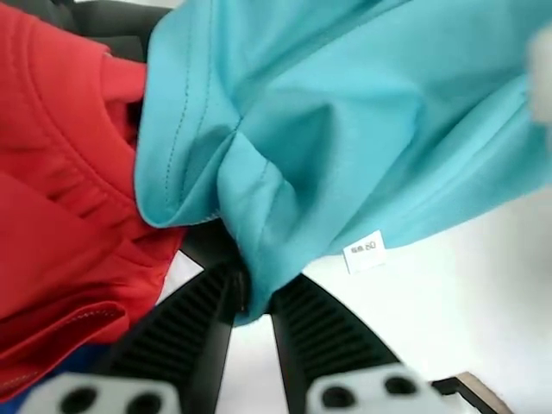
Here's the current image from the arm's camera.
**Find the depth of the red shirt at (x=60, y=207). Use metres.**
0.122 metres.

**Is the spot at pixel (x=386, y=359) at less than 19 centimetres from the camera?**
Yes.

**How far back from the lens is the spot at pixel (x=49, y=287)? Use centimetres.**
14.2 centimetres.

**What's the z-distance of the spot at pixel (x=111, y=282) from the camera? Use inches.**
6.9 inches.

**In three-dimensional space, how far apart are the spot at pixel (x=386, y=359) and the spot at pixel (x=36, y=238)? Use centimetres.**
10.9 centimetres.

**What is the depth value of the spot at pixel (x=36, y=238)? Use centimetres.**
12.4 centimetres.

